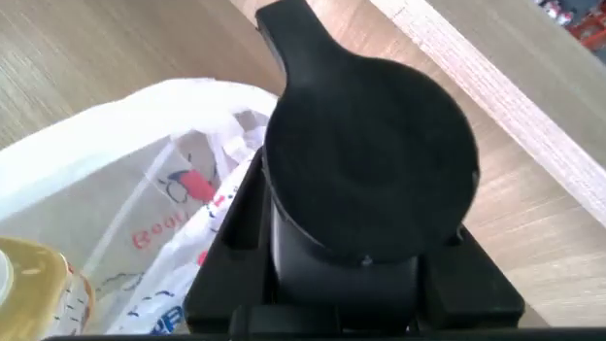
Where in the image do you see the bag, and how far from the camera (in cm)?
(117,140), 28.4 cm

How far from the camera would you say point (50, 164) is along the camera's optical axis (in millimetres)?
259

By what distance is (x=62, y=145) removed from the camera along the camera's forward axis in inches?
10.16

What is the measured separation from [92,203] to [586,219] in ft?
1.450

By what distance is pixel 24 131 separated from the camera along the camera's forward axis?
276 millimetres

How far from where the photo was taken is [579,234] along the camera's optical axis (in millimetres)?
291

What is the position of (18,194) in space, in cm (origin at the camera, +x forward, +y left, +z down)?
(24.5, 22.4, 1.9)

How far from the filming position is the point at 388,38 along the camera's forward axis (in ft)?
1.005

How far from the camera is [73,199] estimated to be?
0.898 feet

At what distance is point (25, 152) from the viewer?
0.794ft

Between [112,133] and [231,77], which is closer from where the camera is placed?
[112,133]

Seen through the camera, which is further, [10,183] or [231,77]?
[231,77]

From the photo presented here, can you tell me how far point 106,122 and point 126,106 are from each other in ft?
0.076

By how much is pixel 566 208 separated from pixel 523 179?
4.3 cm

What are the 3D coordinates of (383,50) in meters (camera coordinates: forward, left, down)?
(0.315, -0.080, -0.120)

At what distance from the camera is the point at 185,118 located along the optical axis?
290 mm

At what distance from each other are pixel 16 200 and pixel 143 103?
0.401 feet

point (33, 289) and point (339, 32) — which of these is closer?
point (33, 289)
